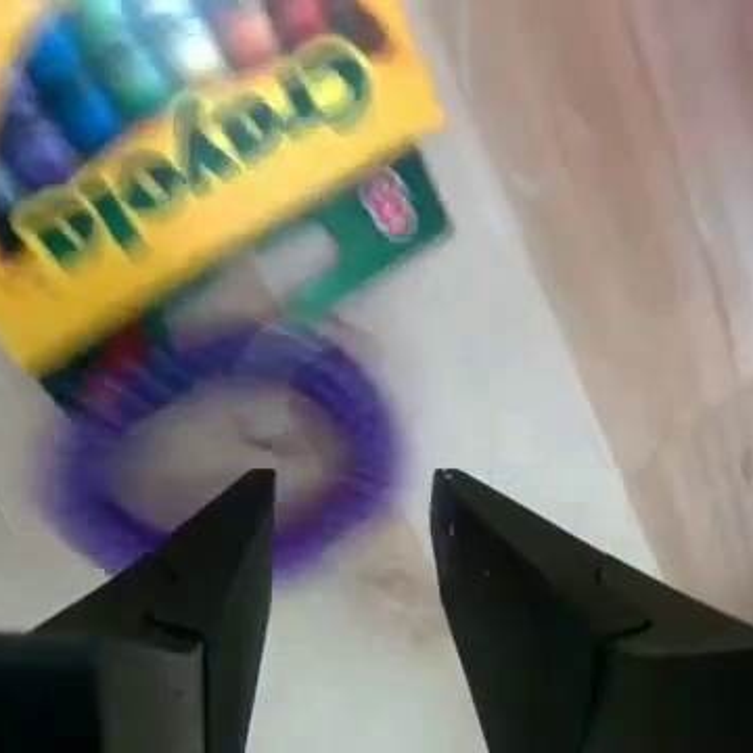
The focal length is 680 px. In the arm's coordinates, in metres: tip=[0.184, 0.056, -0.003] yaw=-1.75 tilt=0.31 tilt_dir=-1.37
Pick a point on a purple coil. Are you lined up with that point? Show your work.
Purple coil: pixel (295, 362)
Where the gripper would land: (331, 468)
Gap right in the picture ~ -0.007 m
Gap up in the picture ~ 0.019 m
Picture right, in the arm's axes = (cos(yaw), sin(yaw)) = (cos(-1.75), sin(-1.75)) = (-0.178, -0.984)
Picture up, in the arm's axes = (-sin(yaw), cos(yaw)) = (0.984, -0.178)
Move = gap right * picture right + gap up * picture up = -0.007 * (-0.178, -0.984) + 0.019 * (0.984, -0.178) = (0.020, 0.004) m
Goal = tip + move = (0.184, 0.056) + (0.020, 0.004) = (0.204, 0.060) m
Length of the move = sqrt(0.020**2 + 0.004**2) = 0.02040 m
Lined up (within 0.02 m)? 0.02040 >= 0.02, so no
